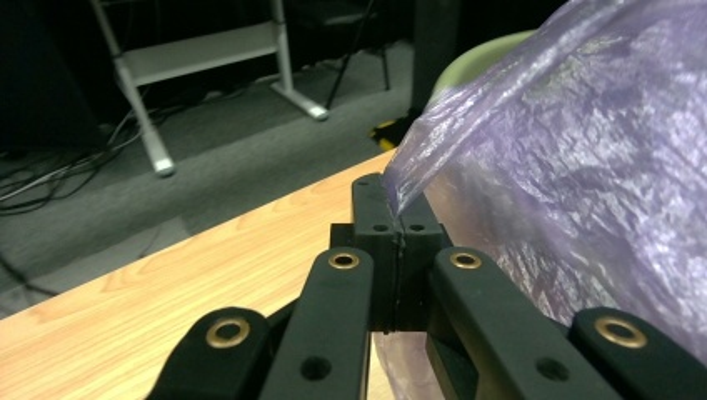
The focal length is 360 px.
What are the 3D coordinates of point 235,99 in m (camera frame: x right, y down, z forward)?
(-0.650, -0.559, 1.997)

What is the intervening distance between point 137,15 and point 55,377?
177.2 cm

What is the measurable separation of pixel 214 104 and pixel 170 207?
833mm

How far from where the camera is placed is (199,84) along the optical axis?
1.924 metres

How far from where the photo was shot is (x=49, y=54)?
1150mm

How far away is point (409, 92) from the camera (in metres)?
2.067

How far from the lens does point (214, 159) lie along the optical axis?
1574 mm

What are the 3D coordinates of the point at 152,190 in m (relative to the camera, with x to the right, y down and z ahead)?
(-0.787, -0.037, 1.411)

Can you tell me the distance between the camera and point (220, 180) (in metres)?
1.461

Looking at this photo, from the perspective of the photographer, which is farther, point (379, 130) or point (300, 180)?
point (379, 130)

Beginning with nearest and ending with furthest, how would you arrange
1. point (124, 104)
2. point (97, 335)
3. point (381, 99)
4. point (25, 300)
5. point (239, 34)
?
1. point (97, 335)
2. point (25, 300)
3. point (124, 104)
4. point (239, 34)
5. point (381, 99)

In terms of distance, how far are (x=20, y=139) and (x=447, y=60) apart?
1668 millimetres

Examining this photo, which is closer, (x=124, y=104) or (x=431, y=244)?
(x=431, y=244)

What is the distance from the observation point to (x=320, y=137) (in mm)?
1709

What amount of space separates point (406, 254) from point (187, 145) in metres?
1.769

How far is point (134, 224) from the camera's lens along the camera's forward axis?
127.5 cm

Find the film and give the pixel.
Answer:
(584,182)

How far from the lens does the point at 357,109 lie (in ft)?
6.268
